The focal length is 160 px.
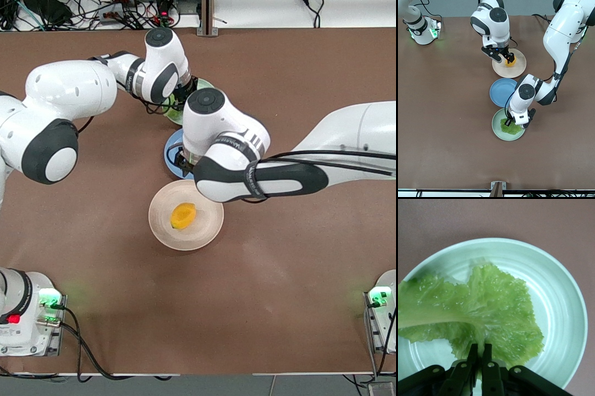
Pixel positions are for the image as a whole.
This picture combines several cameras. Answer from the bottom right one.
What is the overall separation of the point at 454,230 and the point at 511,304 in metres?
0.09

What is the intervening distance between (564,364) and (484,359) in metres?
0.10

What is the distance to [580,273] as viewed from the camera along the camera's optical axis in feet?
0.61

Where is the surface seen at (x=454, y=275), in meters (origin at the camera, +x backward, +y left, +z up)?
(-0.148, 0.040, 0.020)

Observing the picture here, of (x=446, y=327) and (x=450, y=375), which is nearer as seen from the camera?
(x=450, y=375)

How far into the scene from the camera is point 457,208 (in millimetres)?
144

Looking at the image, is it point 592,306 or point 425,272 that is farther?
point 592,306

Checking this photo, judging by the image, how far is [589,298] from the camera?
19.5 cm

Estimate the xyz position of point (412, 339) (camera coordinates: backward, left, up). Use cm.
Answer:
(-14.0, 7.6, -3.8)

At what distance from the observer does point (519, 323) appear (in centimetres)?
15.2

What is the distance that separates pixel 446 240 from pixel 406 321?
80 millimetres

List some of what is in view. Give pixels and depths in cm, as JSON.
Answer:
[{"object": "lettuce", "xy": [494, 318], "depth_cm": 14.7}]

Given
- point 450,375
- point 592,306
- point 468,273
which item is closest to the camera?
point 450,375

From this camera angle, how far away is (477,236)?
0.502 feet

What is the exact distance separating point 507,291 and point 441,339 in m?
0.08

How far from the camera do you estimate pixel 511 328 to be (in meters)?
0.15

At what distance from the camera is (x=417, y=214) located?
0.14m

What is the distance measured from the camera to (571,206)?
0.548ft
